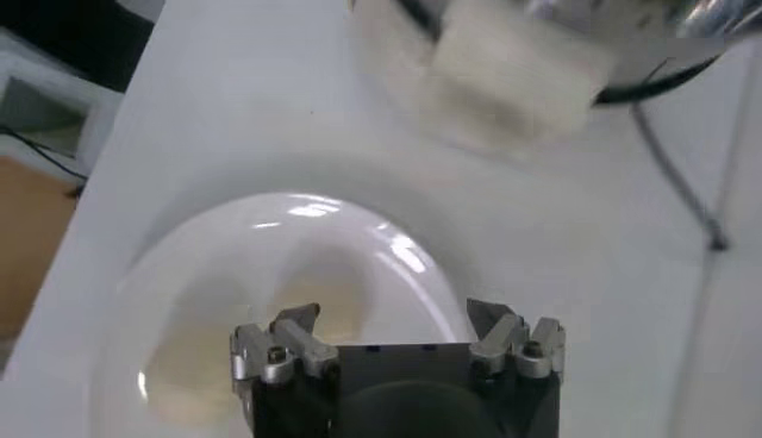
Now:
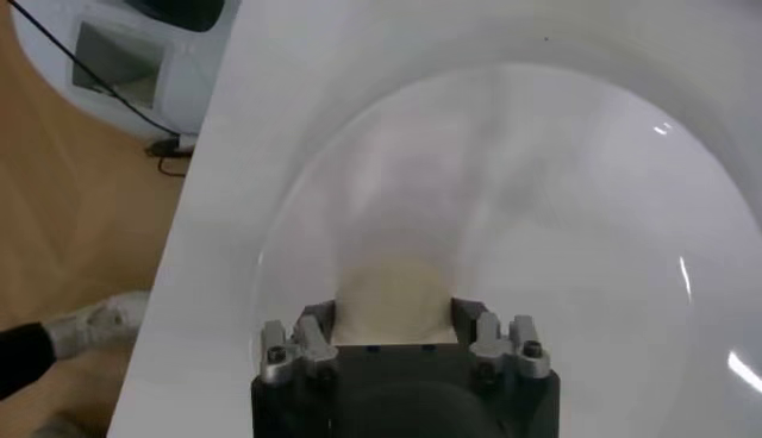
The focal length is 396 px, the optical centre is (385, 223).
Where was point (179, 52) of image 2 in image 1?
[104, 110]
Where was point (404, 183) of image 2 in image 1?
[219, 273]
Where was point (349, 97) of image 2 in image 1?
[187, 205]
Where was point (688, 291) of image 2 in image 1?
hidden
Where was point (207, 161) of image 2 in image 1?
[69, 248]
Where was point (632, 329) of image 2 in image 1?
hidden
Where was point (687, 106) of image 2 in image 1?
[435, 222]
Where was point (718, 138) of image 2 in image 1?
[456, 246]
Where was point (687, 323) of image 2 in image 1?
hidden
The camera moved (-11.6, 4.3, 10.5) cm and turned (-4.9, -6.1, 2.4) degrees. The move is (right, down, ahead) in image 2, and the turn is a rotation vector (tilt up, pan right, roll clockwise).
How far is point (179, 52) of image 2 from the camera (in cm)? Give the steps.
Same point in image 1: (104, 110)
Lens distortion: small
With the camera's turn undone = (104, 110) rotated by (4.9, 6.1, -2.4) degrees = (152, 92)
Parallax in y = 92 - 52 = 40 px
Pixels from centre = 92 - 223 = -131 px
Depth = (focal length * move down - pixels from centre * move ahead) / parallax = (396 * 4.3 - (-131) * 10.5) / 40 = (1702.8 - (-1375.5)) / 40 = 3078.3 / 40 = 77.0 cm
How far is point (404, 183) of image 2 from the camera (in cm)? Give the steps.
Same point in image 1: (219, 273)
Lens distortion: small
With the camera's turn undone = (219, 273) rotated by (4.9, 6.1, -2.4) degrees = (269, 243)
Parallax in x = 269 - 404 = -135 px
Pixels from centre = 269 - 385 = -116 px
Depth = (focal length * move right - pixels from centre * move ahead) / parallax = (396 * (-11.6) - (-116) * 10.5) / (-135) = (-4593.6 - (-1218)) / (-135) = -3375.6 / (-135) = 25.0 cm
